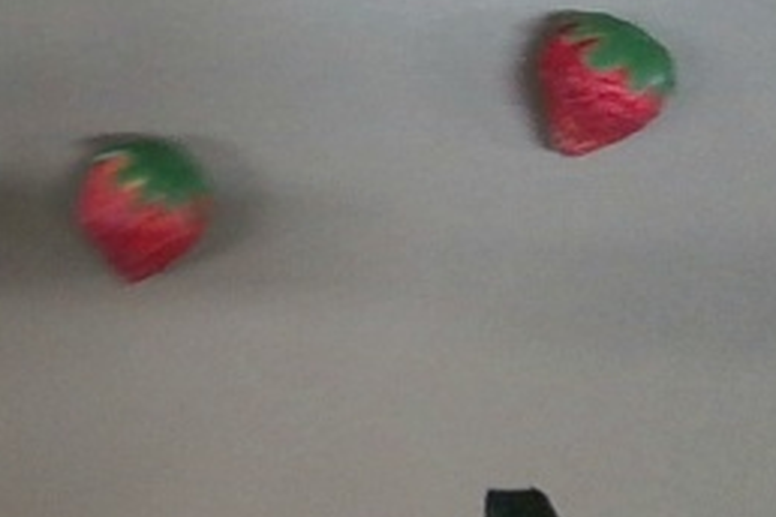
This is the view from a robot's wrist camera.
(1) Would a 2 cm slot accommodate the small red strawberry at (142,190) widthwise? (Y/N)
Solution: N
